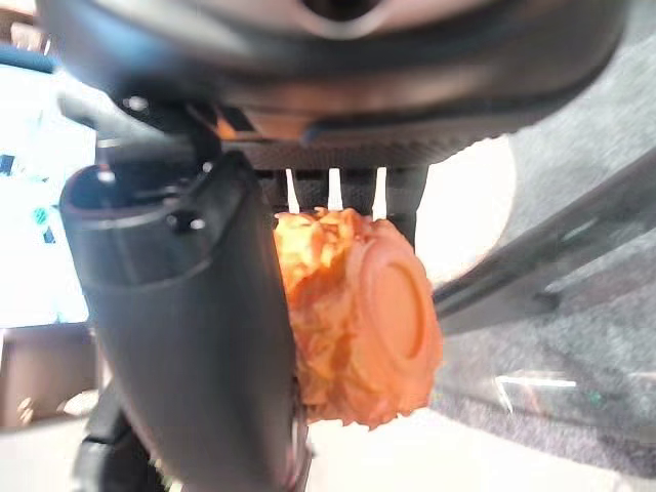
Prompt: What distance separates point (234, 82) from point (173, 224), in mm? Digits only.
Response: 21

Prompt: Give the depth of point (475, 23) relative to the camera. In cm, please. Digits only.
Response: 3.8

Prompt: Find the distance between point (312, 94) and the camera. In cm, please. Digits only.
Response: 4.5

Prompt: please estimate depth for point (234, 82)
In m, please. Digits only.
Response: 0.043

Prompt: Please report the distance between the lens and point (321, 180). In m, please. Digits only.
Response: 0.114

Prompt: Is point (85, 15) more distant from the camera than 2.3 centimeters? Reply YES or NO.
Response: YES

